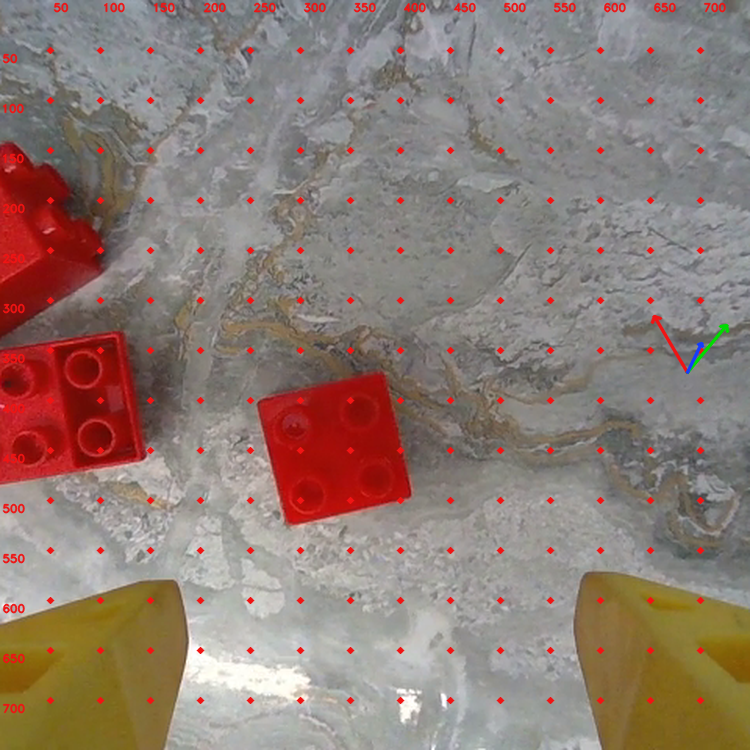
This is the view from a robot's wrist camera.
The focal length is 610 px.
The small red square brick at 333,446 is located 5.7 cm from the end effector's fingertips.
